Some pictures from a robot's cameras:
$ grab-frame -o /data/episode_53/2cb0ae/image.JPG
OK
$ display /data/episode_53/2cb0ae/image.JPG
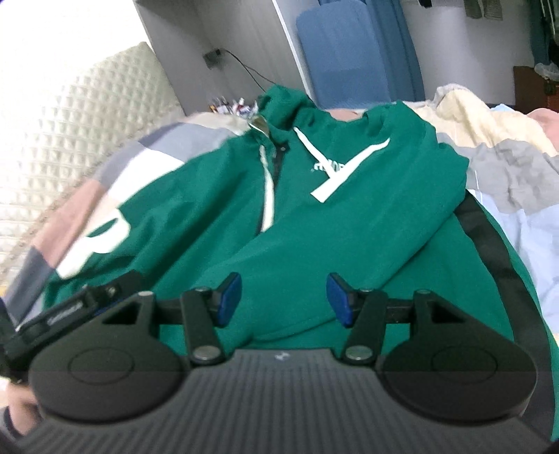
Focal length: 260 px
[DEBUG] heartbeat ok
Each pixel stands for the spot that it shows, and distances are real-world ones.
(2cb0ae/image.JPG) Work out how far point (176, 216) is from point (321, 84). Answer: 106.3 centimeters.
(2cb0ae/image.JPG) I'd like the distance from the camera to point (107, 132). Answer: 75.0 centimeters.
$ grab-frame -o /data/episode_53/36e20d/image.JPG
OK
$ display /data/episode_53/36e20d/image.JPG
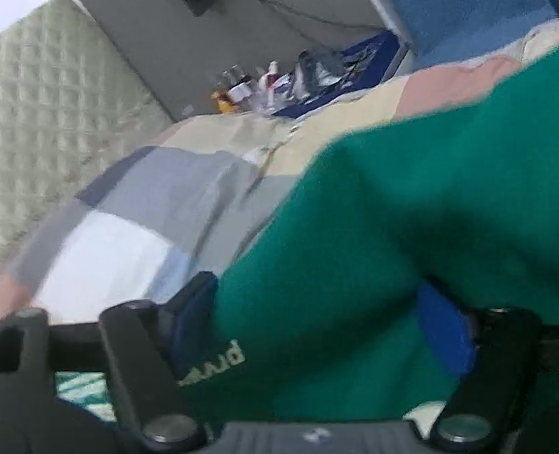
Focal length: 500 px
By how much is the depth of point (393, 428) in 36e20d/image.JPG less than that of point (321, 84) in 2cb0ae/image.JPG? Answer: 108.6 centimeters.
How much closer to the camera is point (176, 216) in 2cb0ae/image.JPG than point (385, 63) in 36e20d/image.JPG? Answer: 78.2 centimeters.
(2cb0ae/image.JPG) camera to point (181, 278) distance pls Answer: 33.6 centimeters.
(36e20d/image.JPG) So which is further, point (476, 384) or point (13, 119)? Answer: Point (13, 119).
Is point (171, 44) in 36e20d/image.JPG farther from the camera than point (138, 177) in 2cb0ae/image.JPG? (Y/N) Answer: Y.
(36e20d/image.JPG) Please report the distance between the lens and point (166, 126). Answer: 120.2 centimeters.
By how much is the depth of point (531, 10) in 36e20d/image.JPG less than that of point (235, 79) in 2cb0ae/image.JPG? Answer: 29.0 centimeters.
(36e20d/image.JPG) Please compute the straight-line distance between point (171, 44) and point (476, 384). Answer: 137.7 centimeters.
